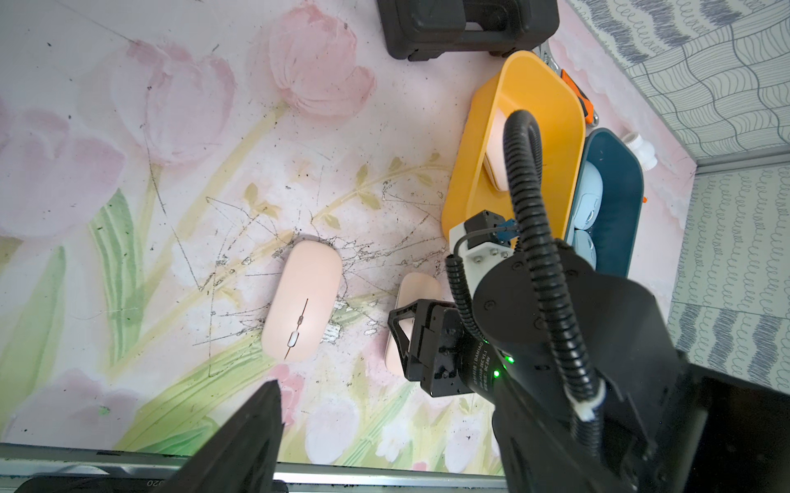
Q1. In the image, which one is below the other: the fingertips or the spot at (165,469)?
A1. the spot at (165,469)

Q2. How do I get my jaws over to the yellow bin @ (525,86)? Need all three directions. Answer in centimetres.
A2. right 18.0; up 9.4; forward 35.1

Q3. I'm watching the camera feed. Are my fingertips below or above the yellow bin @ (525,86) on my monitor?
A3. below

